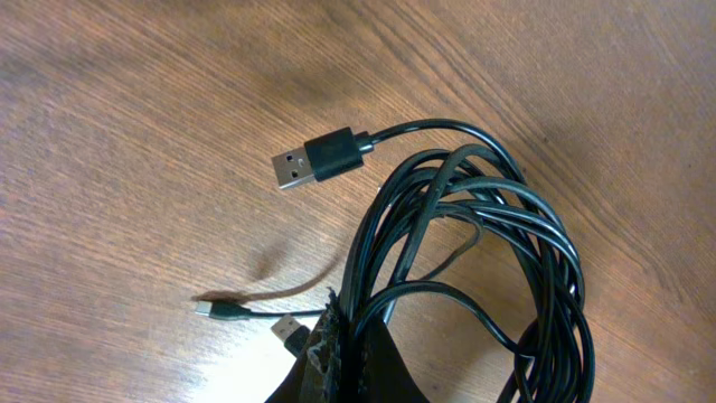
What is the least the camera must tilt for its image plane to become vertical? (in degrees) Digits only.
64
